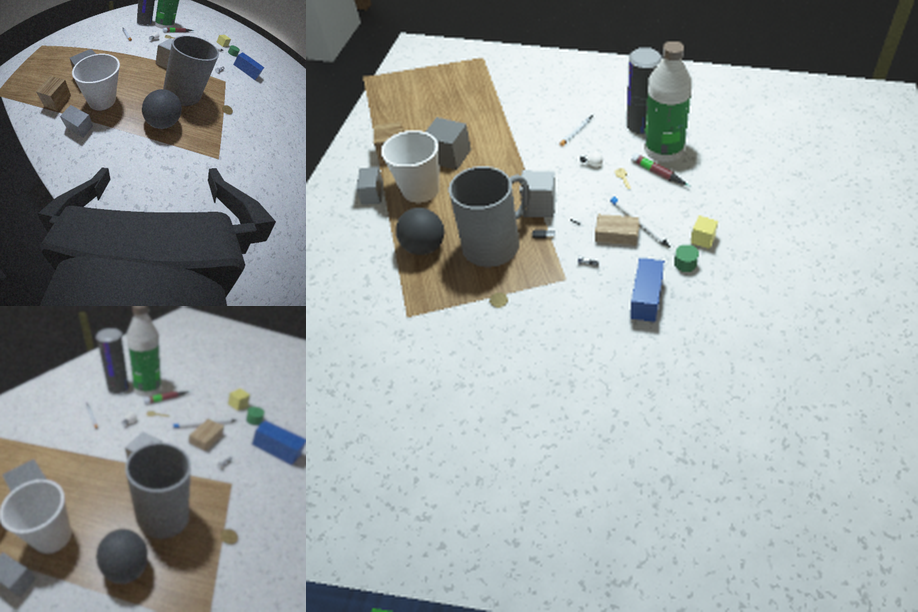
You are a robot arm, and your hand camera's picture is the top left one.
how far from the coin located at (227, 109) are the gripper tips right now
Say it as you would aloud. twenty-seven centimetres
which way to nudge the arm for the cup located at (96, 71), left or right left
What translation, sideways and vertical only, points the jaws at the cube located at (53, 93)? Say it as you would aloud. left twenty centimetres; up seven centimetres
Are you pointing at the ball located at (161, 108) closely enough that the miss is under 2 centimetres? True or false? false
what sideways move puts the gripper in line with the block located at (76, 121)? Say it as you would aloud. left fourteen centimetres
In gripper coordinates, how is the bolt located at (219, 69) offset from the fingertips? Say it as you would aloud. right thirteen centimetres; up eleven centimetres; forward thirty-three centimetres
Along the viewing direction, how far away is the ball located at (161, 108)? Say it as you would aloud. twenty-six centimetres
